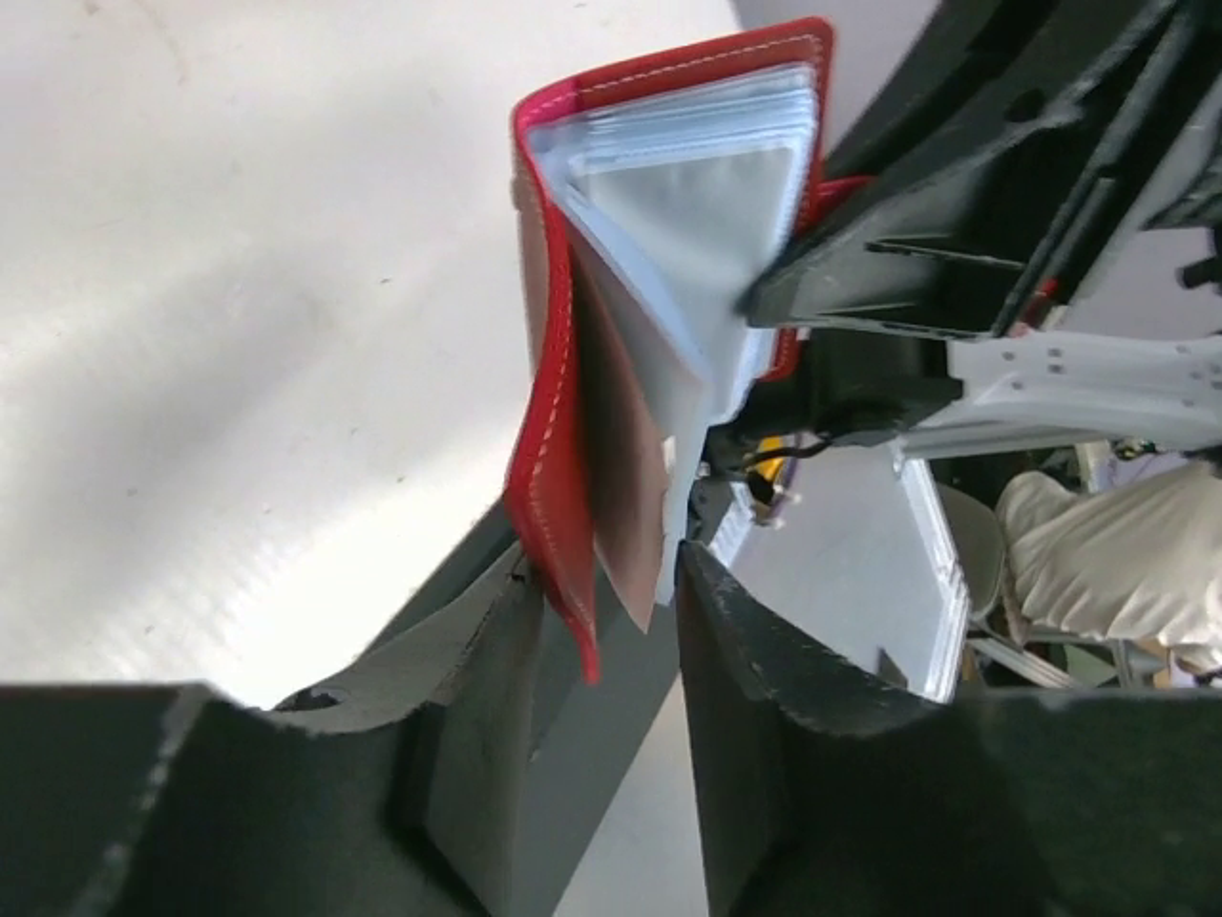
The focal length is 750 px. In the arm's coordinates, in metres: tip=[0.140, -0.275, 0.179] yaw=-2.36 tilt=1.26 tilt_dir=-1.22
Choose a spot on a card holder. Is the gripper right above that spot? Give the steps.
Card holder: at (600, 310)
Where the gripper would land: (214, 569)
Offset right in the picture ~ -0.016 m (measured parallel to the ground, though from here the point appears right of the landing spot)
Offset up in the picture ~ 0.044 m
Picture right, in the arm's axes = (cos(yaw), sin(yaw)) = (cos(-2.36), sin(-2.36)) = (-0.710, -0.704)
Picture up, in the arm's axes = (-sin(yaw), cos(yaw)) = (0.704, -0.710)
Move = offset right * picture right + offset up * picture up = -0.016 * (-0.710, -0.704) + 0.044 * (0.704, -0.710) = (0.042, -0.020) m
New position = tip + move = (0.140, -0.275) + (0.042, -0.020) = (0.182, -0.295) m
Length of the move = sqrt(0.042**2 + (-0.020)**2) = 0.047 m
Lined up (within 0.02 m)? 0.047 >= 0.02, so no
